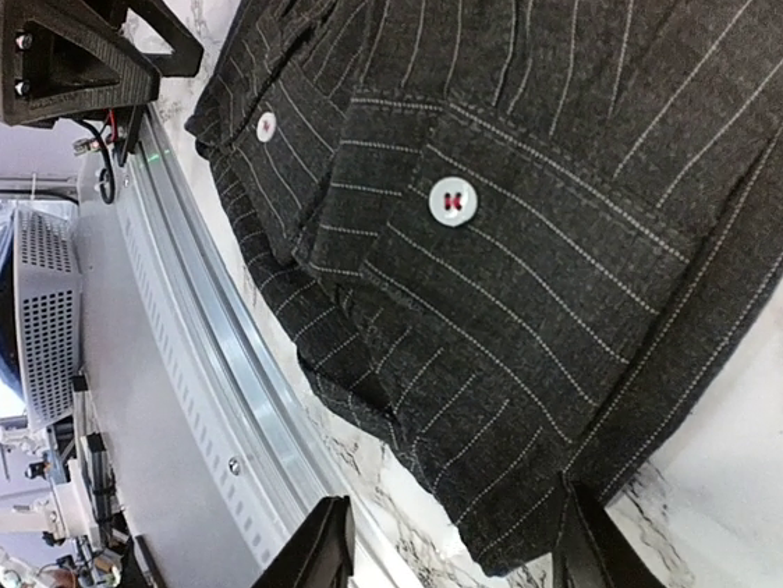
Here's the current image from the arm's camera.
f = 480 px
**Question:** After a quarter turn to the right, which edge would the pinstriped cloth at (645, 107) be closer to, the bottom or top?
(A) bottom (B) top
**Answer:** (A) bottom

**Question:** Which half of the picture (right or left) would you mask so that the part of the pinstriped cloth at (645, 107) stays visible?
(A) right (B) left
**Answer:** (B) left

